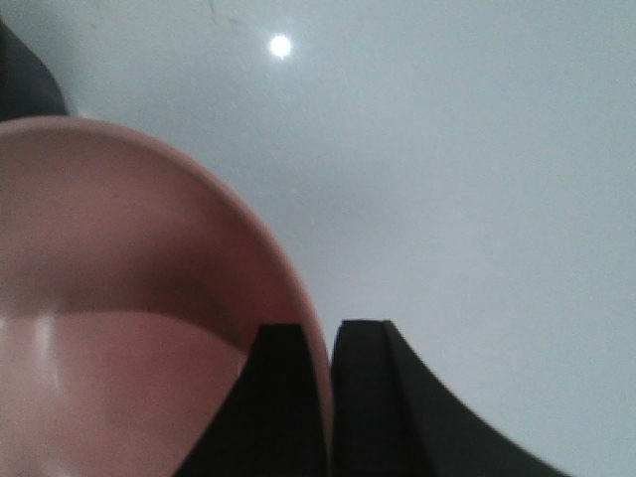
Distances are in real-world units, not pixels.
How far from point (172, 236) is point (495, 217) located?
0.704ft

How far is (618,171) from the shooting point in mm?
308

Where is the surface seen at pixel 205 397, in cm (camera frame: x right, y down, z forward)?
(-3.4, 5.3, 15.4)

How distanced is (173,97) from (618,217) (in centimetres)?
28.3

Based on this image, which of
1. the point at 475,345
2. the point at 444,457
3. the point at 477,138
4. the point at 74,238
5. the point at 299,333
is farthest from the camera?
the point at 477,138

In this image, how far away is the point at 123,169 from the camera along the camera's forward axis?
131 mm

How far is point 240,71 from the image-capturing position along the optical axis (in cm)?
30.8

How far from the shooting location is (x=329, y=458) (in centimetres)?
7.8

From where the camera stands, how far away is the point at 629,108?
0.315 metres

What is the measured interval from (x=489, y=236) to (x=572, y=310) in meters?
0.065

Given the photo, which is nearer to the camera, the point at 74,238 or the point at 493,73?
the point at 74,238

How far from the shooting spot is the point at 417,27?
1.046ft

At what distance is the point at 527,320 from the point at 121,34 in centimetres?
30.3

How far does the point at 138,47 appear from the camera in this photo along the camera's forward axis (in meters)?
0.308

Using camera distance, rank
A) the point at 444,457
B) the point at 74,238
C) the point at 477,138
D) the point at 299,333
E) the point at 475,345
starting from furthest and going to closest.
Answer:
the point at 477,138 → the point at 475,345 → the point at 74,238 → the point at 299,333 → the point at 444,457

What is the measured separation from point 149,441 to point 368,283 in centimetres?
15.6

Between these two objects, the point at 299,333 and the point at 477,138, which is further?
the point at 477,138

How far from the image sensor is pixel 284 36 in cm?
31.4

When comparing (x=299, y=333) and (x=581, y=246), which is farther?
(x=581, y=246)

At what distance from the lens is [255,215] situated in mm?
286

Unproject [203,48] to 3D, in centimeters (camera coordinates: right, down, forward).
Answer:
(-7.1, -11.3, 31.0)

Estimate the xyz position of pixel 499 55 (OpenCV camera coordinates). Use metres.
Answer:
(0.118, -0.111, 0.318)

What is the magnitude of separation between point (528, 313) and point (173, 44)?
0.272 metres
